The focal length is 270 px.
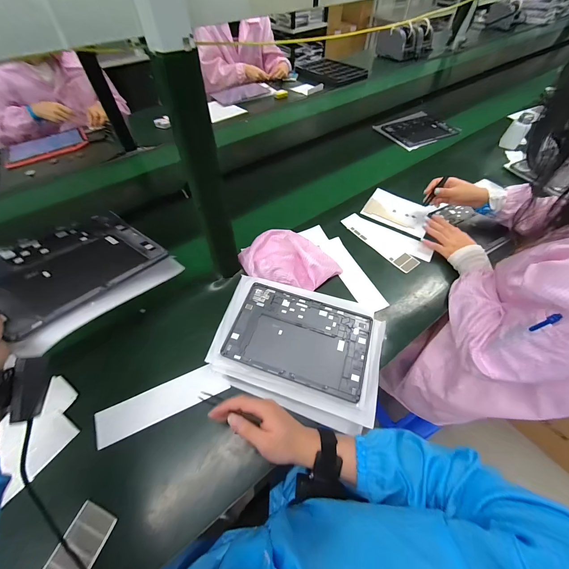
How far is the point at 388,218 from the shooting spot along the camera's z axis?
0.745 metres

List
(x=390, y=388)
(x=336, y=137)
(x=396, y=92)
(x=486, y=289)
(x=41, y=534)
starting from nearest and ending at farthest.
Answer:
(x=41, y=534) → (x=486, y=289) → (x=390, y=388) → (x=336, y=137) → (x=396, y=92)

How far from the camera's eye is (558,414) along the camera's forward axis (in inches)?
18.47

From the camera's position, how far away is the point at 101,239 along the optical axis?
472 millimetres

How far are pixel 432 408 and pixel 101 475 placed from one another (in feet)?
2.241

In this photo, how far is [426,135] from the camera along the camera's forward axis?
102.2 centimetres

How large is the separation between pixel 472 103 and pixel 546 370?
1.242m

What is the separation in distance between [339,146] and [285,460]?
3.323 feet

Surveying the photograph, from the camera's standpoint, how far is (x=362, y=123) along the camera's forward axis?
1107 mm

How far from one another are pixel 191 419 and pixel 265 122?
137.7cm

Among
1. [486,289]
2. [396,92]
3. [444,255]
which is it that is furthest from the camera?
[396,92]

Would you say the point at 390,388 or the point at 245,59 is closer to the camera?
the point at 390,388

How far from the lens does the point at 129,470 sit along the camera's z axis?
42.0 centimetres

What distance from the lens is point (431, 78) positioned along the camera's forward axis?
1778 millimetres

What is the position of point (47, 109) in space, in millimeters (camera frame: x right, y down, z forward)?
(-908, -669, 1012)

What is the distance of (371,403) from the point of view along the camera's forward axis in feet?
1.480

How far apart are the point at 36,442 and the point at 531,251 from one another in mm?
836

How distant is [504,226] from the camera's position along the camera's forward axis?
686mm

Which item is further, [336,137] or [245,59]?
[245,59]

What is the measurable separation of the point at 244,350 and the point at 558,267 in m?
0.493

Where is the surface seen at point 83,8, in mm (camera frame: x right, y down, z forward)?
(-206, -283, 270)

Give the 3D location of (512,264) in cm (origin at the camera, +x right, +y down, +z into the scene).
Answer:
(39.6, -3.4, 46.4)

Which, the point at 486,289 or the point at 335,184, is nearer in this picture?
the point at 486,289
